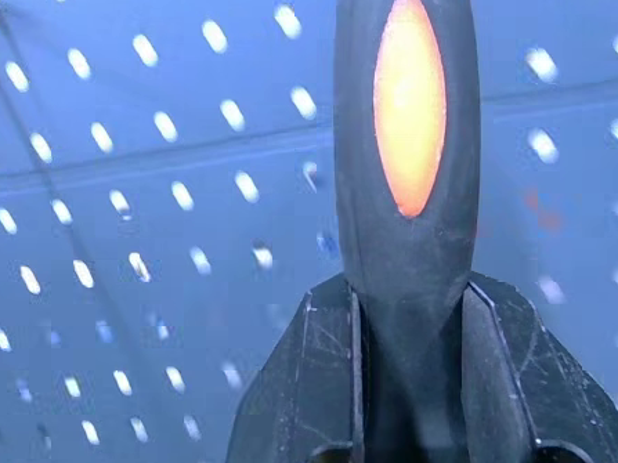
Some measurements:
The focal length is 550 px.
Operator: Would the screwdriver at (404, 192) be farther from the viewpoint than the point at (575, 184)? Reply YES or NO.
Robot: NO
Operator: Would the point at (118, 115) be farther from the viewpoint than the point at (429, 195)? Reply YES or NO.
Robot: YES
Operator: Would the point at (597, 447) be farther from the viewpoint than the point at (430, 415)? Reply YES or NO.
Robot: NO
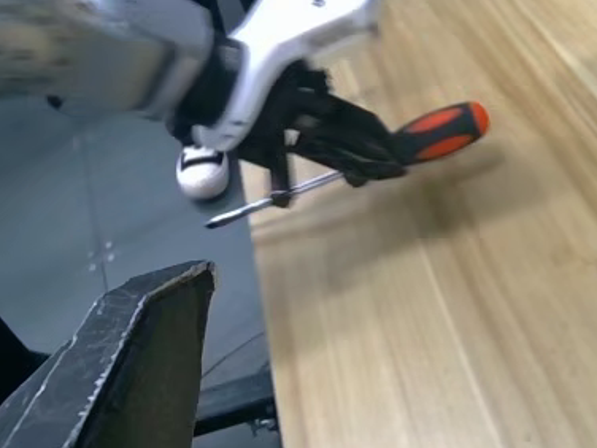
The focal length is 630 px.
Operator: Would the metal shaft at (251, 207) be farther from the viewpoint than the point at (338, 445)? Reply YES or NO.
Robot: YES
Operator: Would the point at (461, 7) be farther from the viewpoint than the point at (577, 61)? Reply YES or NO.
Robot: YES
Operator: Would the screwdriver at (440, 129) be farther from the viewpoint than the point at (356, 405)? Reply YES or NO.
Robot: YES
